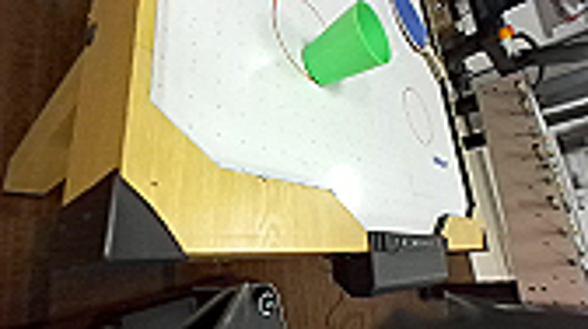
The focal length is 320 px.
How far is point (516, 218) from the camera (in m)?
1.75
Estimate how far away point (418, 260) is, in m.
0.43
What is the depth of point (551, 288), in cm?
156.2
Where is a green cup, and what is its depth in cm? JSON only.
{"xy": [348, 50], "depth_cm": 34.9}
